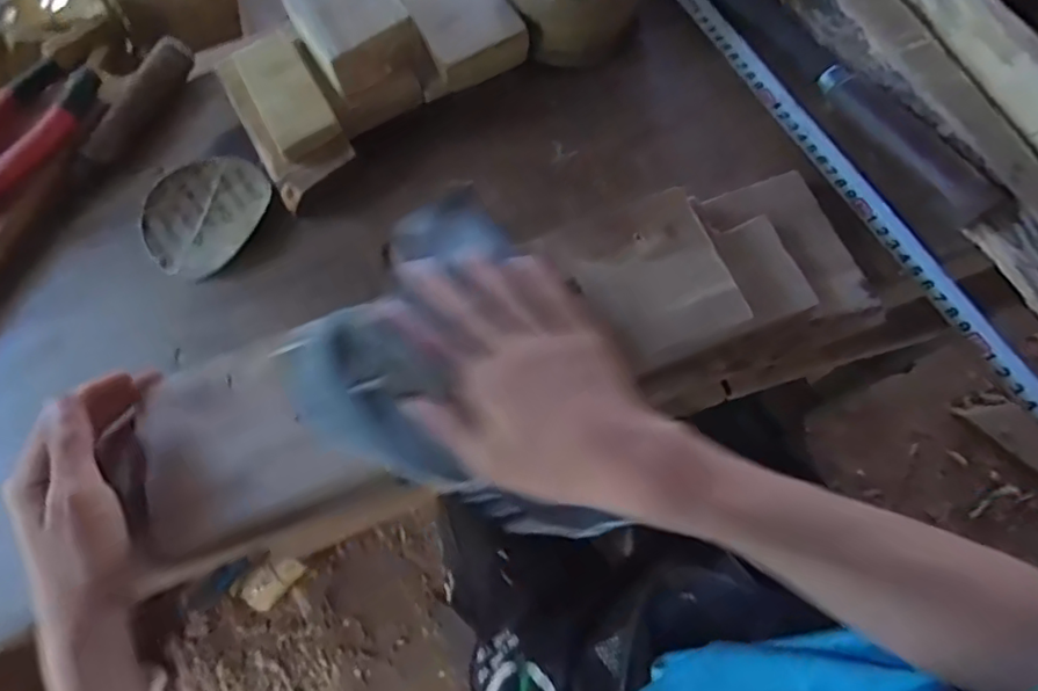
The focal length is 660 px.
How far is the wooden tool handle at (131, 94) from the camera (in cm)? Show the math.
Edges: (185, 45), (85, 160)
Physical span ≈ 11.3 cm
Apparent span = √((185 − 85)² + (160 − 45)²) = 152 px
Distance from the camera = focal length × physical span / apparent span = 660 × 11.3 / 152 = 49.1 cm
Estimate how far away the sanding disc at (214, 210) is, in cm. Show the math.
Edges: (142, 207), (268, 207)
Physical span ≈ 8.7 cm
Apparent span = 268 − 142 = 126 px
Distance from the camera = focal length × physical span / apparent span = 660 × 8.7 / 126 = 45.6 cm
